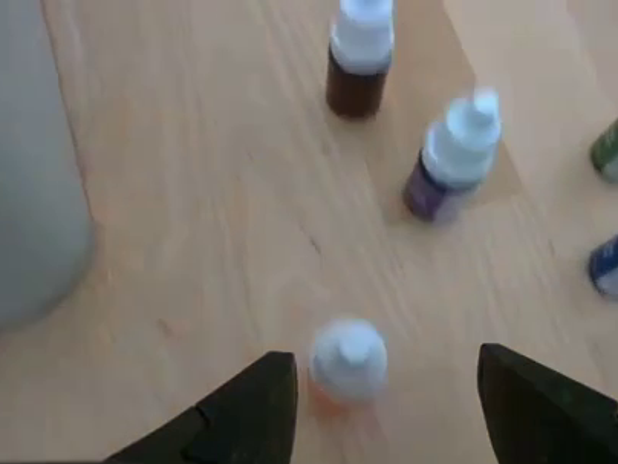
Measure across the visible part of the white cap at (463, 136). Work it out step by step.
Actual span ≈ 1.7 cm
Edge pixels: (431, 127), (495, 145)
Span in the image = √((495 - 431)² + (145 - 127)²) = 66 px
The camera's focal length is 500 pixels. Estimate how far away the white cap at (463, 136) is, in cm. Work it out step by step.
Distance = focal length · actual span / span in the image = 500 · 1.7 / 66 = 12.9 cm
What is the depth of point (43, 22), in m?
0.17
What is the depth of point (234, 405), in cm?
7.4
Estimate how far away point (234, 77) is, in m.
0.16
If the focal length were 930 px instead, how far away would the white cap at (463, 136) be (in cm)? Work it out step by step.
Distance = focal length · actual span / span in the image = 930 · 1.7 / 66 = 24.0 cm
